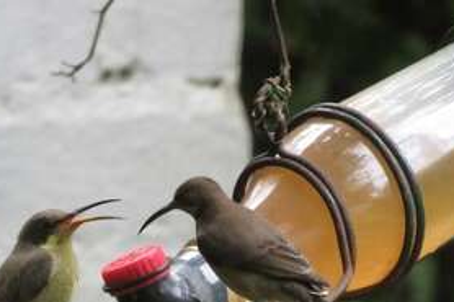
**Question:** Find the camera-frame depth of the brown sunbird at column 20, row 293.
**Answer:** 1.07 m

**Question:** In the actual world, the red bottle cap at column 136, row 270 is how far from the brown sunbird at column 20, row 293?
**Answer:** 0.12 m

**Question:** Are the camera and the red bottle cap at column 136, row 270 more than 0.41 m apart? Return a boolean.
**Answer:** true

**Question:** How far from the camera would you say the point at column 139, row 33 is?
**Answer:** 1.41 m

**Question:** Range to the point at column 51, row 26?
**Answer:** 1.37 m

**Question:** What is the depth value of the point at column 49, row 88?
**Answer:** 1.38 m

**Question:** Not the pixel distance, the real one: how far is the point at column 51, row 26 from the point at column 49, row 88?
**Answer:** 0.03 m

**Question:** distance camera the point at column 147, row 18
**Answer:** 1.41 m

